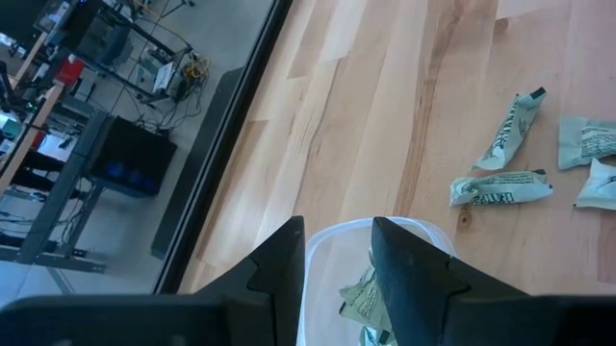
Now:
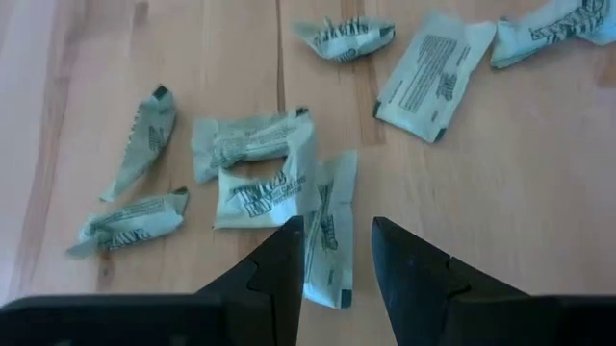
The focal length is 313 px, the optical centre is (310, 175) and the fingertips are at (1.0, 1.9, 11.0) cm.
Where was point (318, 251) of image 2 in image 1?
out of view
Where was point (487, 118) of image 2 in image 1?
out of view
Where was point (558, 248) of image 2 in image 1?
out of view
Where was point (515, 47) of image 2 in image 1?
out of view
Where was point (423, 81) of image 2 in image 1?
out of view
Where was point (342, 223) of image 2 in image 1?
out of view
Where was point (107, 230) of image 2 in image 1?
[478, 189]
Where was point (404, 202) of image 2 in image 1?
out of view
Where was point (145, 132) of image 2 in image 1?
[517, 122]
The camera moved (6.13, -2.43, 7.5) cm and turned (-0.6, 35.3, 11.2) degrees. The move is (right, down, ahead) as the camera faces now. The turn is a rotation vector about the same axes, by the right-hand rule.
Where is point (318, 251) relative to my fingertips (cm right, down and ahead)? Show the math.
Same point in image 1: out of view, so can't triangulate
Depth by eye ≈ 11.6 cm
Right of the camera = (x - centre x) * depth / focal length = (318 - 310) * 11.6 / 313 = 0.3 cm
Down from the camera = (y - centre y) * depth / focal length = (251 - 175) * 11.6 / 313 = 2.8 cm
From the fingertips = (right, down, depth) - fingertips = (0.3, 2.8, 11.6) - (1.0, 1.9, 11.0) = (-0.7, 0.9, 0.6) cm
Between the fingers? maybe
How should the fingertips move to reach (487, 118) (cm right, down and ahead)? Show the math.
Same point in image 1: out of view, so can't triangulate
Depth by eye ≈ 13.0 cm
Right of the camera = (x - centre x) * depth / focal length = (487 - 310) * 13.0 / 313 = 7.4 cm
Down from the camera = (y - centre y) * depth / focal length = (118 - 175) * 13.0 / 313 = -2.4 cm
From the fingertips = (right, down, depth) - fingertips = (7.4, -2.4, 13.0) - (1.0, 1.9, 11.0) = (6.4, -4.3, 2.0) cm
Between the fingers? no
